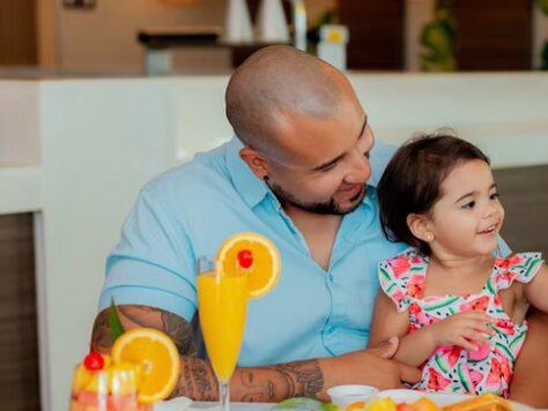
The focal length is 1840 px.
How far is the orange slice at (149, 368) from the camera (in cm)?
185.7
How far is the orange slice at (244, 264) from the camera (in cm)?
200.1
